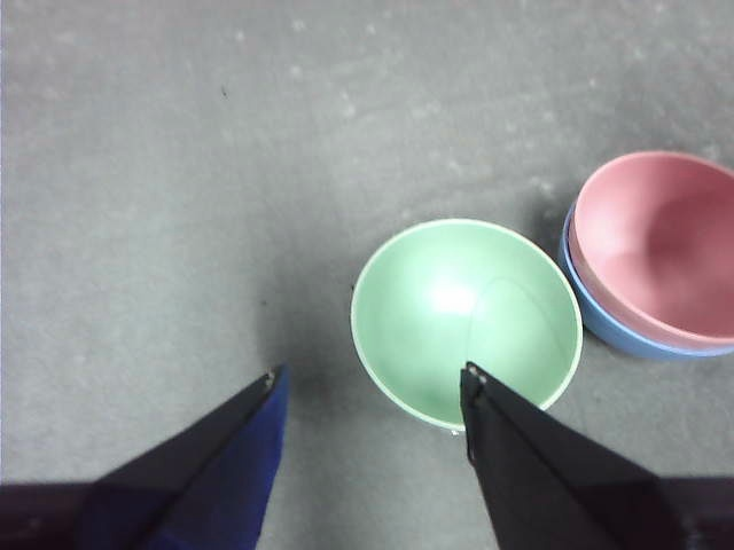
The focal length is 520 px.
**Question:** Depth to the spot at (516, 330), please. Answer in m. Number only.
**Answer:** 0.384

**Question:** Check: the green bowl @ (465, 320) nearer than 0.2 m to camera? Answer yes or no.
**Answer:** no

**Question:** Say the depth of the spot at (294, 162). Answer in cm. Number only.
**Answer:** 49.5

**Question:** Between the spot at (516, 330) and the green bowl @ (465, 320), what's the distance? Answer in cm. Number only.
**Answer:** 4.3

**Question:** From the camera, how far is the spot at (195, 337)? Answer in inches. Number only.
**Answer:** 16.3

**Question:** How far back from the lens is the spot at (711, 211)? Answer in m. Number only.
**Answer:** 0.390

